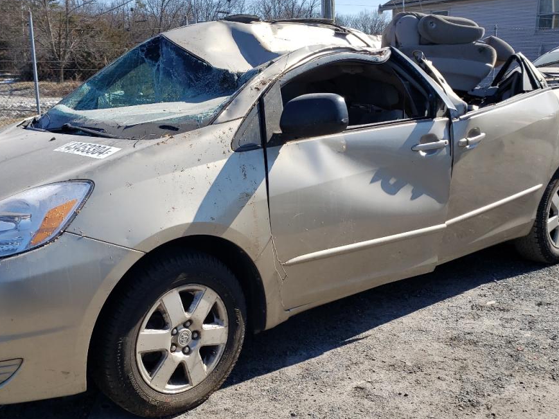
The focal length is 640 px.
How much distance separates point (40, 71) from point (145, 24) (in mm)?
5809

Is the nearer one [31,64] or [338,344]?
[338,344]

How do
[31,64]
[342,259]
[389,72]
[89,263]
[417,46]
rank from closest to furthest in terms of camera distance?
1. [89,263]
2. [342,259]
3. [389,72]
4. [417,46]
5. [31,64]

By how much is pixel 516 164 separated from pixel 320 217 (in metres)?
1.77

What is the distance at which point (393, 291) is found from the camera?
451 cm

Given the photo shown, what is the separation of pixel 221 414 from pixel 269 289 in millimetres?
634

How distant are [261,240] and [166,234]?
0.54 metres

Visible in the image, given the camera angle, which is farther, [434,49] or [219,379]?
[434,49]

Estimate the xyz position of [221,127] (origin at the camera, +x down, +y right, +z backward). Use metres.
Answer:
(-0.39, -0.27, -3.02)

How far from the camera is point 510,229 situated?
4.48m

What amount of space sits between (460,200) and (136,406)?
7.66ft

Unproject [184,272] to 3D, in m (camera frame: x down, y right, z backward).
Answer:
(0.28, -0.41, -2.73)

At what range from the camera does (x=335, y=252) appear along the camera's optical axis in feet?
11.0

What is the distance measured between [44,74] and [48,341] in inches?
592

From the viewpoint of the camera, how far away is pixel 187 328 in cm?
282

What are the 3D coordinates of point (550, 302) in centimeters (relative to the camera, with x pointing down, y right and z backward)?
(61, 178, -430)

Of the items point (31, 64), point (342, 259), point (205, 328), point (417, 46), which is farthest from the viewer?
point (31, 64)

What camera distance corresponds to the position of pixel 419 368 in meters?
3.38

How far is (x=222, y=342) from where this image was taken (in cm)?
297

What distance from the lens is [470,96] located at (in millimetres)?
4930

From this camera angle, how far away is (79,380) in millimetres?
2559

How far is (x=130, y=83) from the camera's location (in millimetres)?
3843

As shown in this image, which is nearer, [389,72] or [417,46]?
[389,72]
